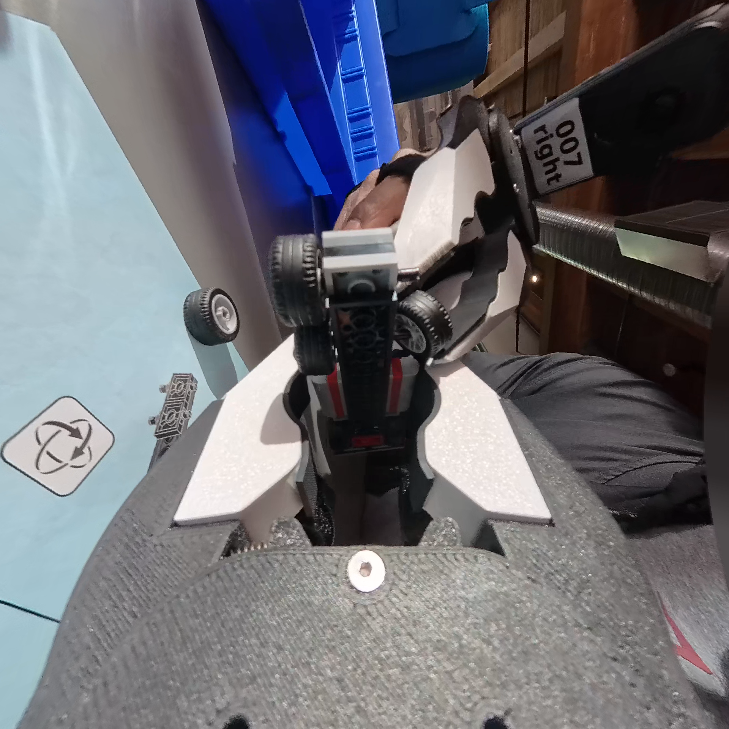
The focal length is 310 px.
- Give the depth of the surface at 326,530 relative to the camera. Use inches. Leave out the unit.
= 4.3
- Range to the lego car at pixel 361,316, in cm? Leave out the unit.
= 7.4
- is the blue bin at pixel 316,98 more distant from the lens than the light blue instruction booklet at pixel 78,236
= yes
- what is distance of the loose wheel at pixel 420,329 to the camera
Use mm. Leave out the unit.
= 90
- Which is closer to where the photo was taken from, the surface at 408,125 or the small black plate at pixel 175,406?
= small black plate at pixel 175,406
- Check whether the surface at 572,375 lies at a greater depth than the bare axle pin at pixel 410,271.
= yes
